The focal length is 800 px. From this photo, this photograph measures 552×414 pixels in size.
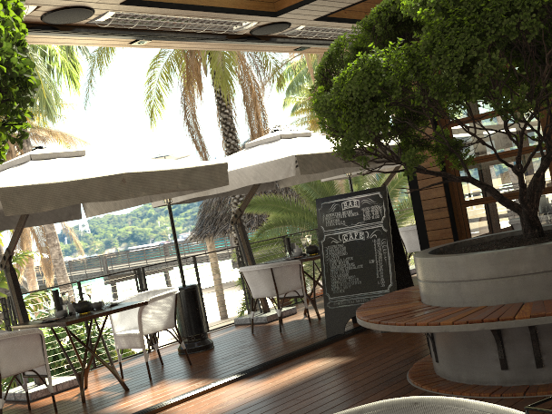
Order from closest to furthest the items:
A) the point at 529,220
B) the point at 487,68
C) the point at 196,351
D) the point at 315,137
1. the point at 487,68
2. the point at 529,220
3. the point at 196,351
4. the point at 315,137

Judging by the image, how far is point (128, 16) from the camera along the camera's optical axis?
20.0ft

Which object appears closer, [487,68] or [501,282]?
[487,68]

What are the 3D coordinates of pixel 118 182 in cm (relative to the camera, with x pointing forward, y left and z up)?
(648, 128, 20)

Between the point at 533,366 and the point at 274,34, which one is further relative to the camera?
the point at 274,34

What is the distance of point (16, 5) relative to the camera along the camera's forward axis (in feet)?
7.08

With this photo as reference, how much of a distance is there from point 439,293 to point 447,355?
16.6 inches

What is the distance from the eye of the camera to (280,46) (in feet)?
27.0

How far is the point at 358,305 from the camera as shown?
7947 mm

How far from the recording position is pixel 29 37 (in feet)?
19.9

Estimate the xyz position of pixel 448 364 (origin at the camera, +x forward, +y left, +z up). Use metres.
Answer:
(5.37, -1.14, -1.05)

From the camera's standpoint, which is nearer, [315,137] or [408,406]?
[408,406]

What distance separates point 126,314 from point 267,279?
1766 mm

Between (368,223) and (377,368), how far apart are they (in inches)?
83.0

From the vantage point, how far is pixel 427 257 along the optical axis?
214 inches

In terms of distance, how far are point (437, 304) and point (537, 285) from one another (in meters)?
0.72

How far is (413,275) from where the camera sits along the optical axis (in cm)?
1240

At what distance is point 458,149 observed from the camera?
6.51m

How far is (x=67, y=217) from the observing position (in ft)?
29.1

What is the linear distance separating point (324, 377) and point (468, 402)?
170 inches

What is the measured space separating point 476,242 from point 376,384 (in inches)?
55.9

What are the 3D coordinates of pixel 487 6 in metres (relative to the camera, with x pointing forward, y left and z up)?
(4.42, -1.14, 1.07)

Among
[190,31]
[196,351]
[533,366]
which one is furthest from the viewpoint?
[196,351]
